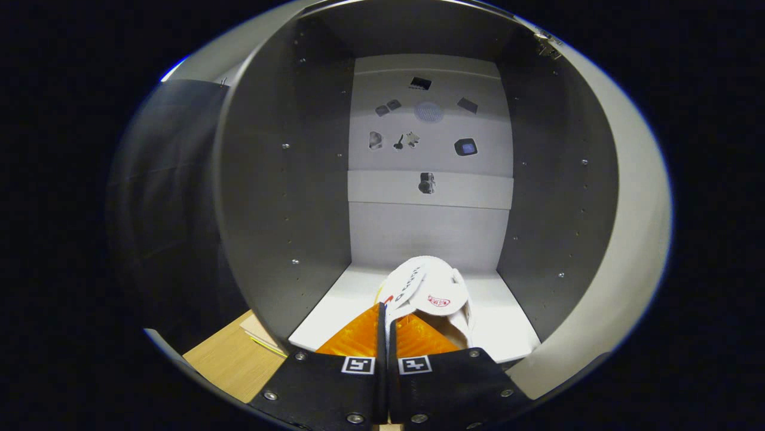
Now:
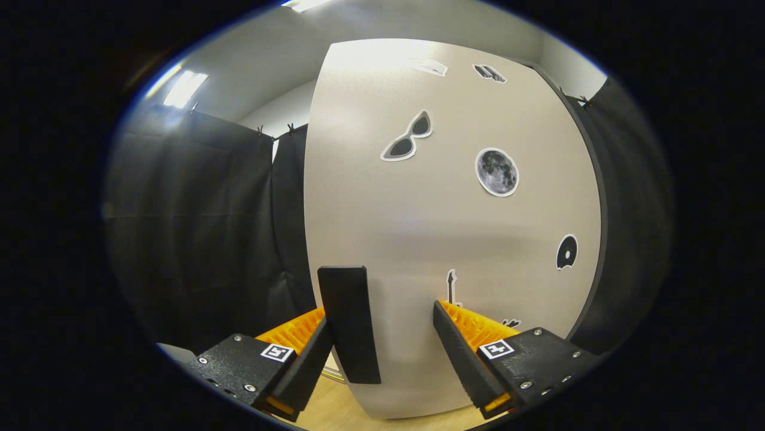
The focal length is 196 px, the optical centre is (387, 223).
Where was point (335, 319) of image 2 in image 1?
moved
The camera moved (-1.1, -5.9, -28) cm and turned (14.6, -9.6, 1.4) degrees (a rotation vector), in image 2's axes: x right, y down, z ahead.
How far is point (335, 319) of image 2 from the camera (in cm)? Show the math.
In image 1: it moved, so can't triangulate
Estimated depth ~ 11.6 cm
